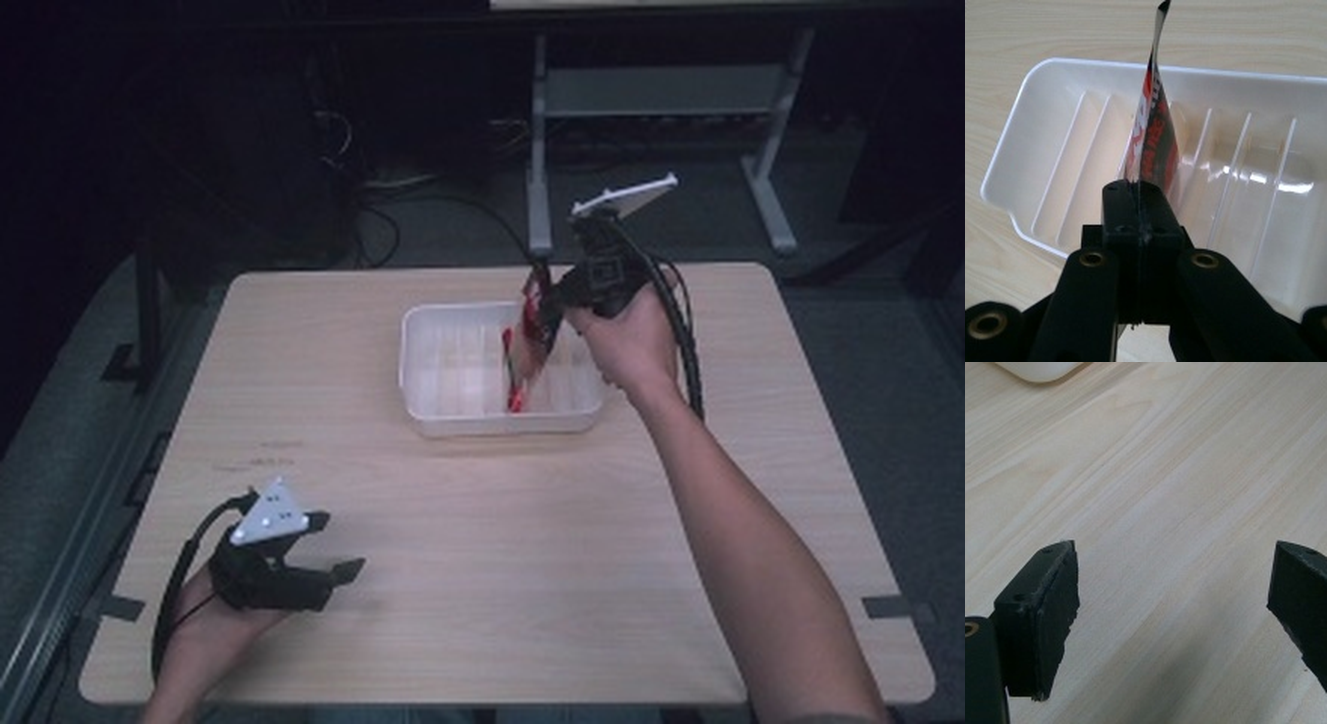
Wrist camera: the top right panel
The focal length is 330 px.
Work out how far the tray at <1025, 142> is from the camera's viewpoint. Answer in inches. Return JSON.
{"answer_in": 10.2}
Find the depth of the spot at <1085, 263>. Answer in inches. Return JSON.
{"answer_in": 2.8}
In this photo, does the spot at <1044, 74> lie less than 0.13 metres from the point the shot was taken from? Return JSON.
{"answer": false}
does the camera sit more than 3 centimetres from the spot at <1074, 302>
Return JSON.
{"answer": true}
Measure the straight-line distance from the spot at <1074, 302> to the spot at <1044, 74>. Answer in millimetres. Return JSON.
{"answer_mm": 236}
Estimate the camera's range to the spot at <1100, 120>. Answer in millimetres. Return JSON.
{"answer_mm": 270}
